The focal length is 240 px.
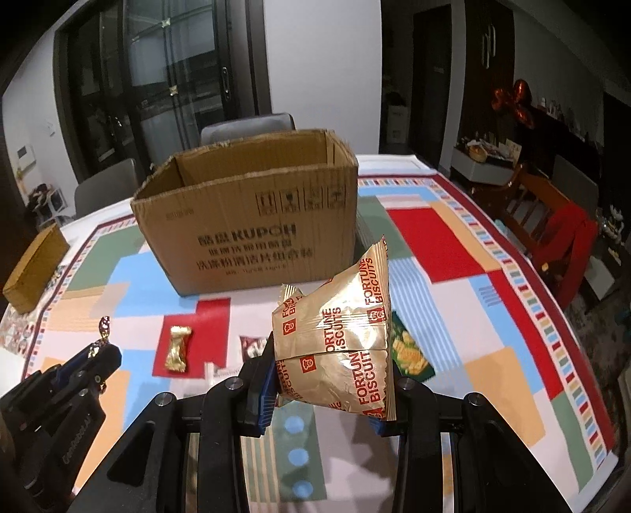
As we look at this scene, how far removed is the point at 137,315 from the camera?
0.880 feet

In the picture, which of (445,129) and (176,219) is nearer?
(176,219)

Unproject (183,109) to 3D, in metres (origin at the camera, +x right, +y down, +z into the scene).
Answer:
(-0.806, -0.964, 1.041)

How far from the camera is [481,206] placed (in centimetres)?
61.4

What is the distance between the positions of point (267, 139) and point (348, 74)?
1087 mm

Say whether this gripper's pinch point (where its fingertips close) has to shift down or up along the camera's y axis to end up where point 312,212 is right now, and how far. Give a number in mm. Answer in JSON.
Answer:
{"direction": "up", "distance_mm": 92}

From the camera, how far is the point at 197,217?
0.683 feet

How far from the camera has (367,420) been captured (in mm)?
184

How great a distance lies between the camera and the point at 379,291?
84 mm

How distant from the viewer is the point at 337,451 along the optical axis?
0.543 ft

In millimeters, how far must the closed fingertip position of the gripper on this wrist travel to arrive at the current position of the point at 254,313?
160

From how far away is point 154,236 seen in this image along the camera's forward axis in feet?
0.700

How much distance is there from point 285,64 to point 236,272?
1.207 m

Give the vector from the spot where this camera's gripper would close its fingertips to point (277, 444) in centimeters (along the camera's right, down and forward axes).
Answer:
(-3.8, 11.3, 4.2)

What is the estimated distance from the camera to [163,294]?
29.5 centimetres

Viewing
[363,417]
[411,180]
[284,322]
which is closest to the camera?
[284,322]

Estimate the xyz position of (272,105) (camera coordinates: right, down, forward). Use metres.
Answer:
(-0.245, -0.869, 1.043)

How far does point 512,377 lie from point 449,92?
275.7 cm

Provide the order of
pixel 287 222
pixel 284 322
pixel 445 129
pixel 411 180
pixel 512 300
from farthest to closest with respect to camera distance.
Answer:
1. pixel 445 129
2. pixel 411 180
3. pixel 512 300
4. pixel 287 222
5. pixel 284 322

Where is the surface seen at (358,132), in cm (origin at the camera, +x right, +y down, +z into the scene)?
(22.2, -78.0, 119.8)

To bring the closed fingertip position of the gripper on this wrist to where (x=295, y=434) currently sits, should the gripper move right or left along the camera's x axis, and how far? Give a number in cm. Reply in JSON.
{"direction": "left", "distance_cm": 2.2}

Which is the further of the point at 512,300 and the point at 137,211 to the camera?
the point at 512,300

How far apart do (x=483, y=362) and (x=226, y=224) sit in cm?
30.5

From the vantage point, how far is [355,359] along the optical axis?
0.074m

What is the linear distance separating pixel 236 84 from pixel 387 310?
4.834ft

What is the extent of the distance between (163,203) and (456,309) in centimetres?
34.1

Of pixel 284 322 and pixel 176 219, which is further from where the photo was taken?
pixel 176 219
